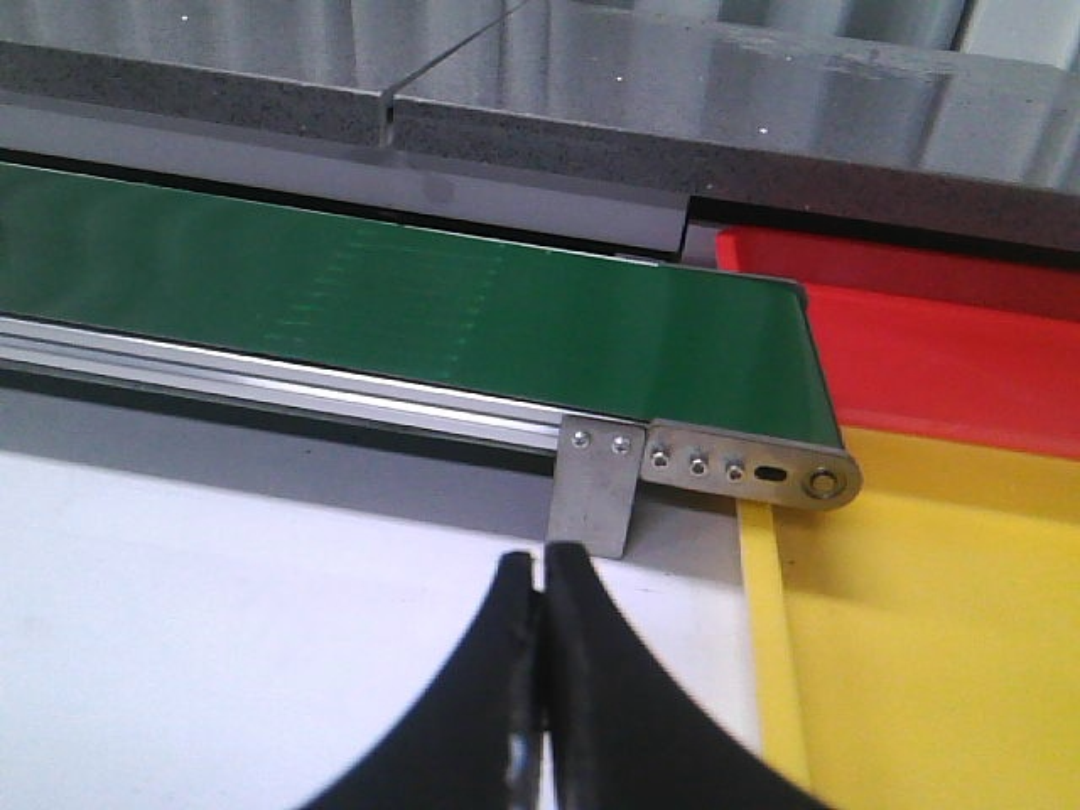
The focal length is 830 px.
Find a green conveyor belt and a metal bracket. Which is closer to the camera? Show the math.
Green conveyor belt: at (518, 321), depth ~ 37.7 cm
Metal bracket: at (601, 451), depth ~ 32.4 cm
Compare the depths: 32.4 < 37.7
Closer: metal bracket
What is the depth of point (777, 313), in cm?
40.8
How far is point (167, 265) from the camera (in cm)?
38.9
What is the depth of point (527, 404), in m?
0.32
